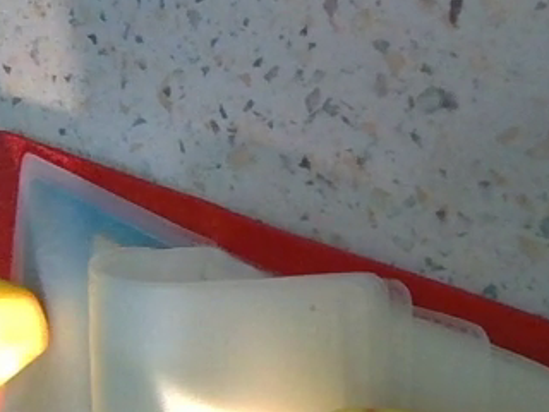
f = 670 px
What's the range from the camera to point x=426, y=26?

0.089 metres

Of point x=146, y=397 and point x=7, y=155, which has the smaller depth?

point x=146, y=397

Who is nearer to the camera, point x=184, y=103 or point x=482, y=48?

point x=482, y=48

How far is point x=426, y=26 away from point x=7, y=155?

0.105 metres

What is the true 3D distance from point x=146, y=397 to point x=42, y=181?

0.054 metres

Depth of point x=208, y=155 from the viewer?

0.118 metres

